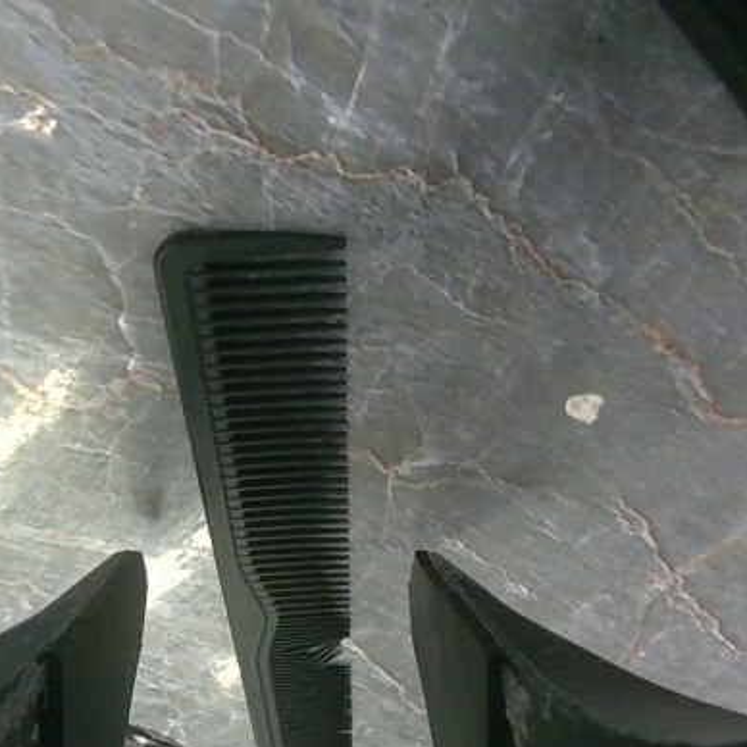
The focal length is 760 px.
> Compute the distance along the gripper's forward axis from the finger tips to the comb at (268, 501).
0.010 m
